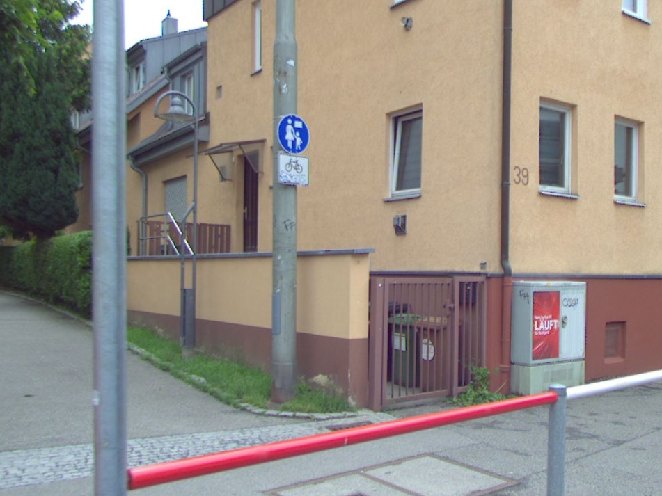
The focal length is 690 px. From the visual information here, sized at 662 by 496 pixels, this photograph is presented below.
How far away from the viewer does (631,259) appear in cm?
1025

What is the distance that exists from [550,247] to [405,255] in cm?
203

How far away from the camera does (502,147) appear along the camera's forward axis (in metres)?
8.66

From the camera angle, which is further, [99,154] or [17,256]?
[99,154]

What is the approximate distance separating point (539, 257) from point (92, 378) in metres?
5.82

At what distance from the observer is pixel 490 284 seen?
846 centimetres

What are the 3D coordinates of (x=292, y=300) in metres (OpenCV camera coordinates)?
(-0.45, 0.61, 8.25)

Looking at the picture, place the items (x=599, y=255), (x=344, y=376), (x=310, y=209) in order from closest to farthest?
1. (x=344, y=376)
2. (x=599, y=255)
3. (x=310, y=209)

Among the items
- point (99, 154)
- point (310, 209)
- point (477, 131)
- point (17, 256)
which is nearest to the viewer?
point (477, 131)

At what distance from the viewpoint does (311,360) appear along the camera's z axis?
314 inches

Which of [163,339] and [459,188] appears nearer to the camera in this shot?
[459,188]

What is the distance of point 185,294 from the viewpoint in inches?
391

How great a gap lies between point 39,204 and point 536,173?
11.1 metres

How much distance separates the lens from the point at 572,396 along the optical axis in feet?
27.1

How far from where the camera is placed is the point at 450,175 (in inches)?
363

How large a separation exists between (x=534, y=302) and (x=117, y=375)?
17.1ft

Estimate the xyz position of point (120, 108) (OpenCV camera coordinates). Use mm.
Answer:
(-502, -320, 1685)

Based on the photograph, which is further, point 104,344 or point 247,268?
point 104,344

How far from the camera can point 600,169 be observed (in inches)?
387

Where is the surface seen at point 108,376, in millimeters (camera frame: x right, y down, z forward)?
(-2738, 1526, 8557)

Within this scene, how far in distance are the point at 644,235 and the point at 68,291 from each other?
1087 centimetres

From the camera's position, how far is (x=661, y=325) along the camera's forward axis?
10679mm

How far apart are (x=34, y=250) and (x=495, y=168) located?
12.2 metres
